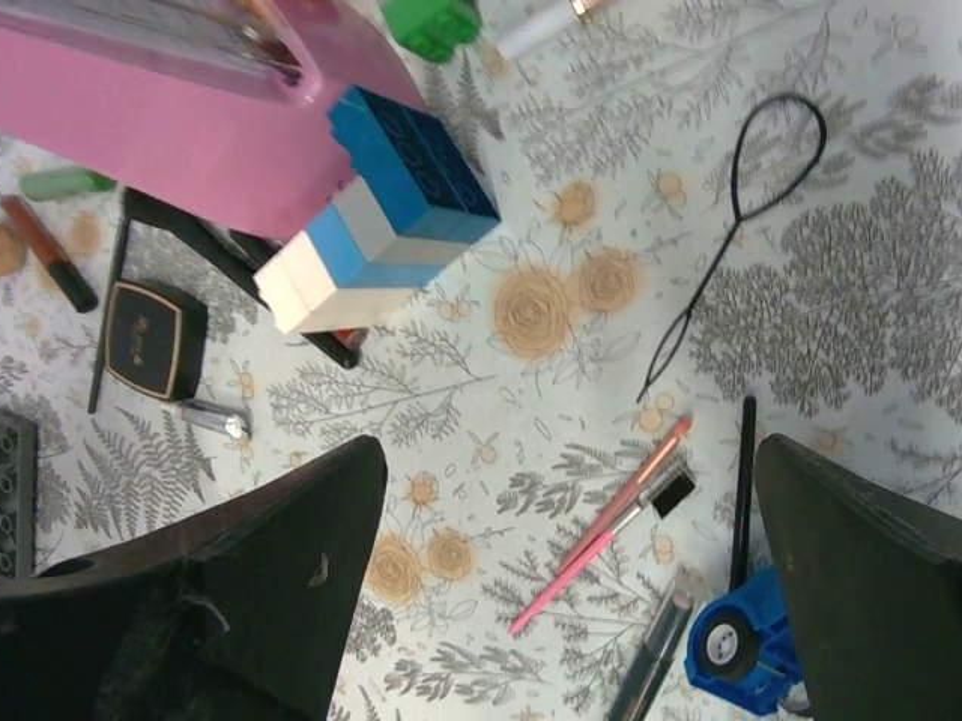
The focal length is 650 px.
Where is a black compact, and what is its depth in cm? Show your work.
Position in the image: (157, 319)
Endpoints: (147, 394), (161, 284)
Size in the image = sqrt((161 - 147)**2 + (394 - 284)**2) = 111 px
Real size ~ 7.0 cm
Distance from the camera = focal length * real size / size in the image = 650 * 7.0 / 111 = 41.0 cm
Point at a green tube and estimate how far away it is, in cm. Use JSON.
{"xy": [54, 184], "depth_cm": 41.1}
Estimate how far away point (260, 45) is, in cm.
27.0
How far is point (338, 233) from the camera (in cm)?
27.8
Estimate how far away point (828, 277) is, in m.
0.268
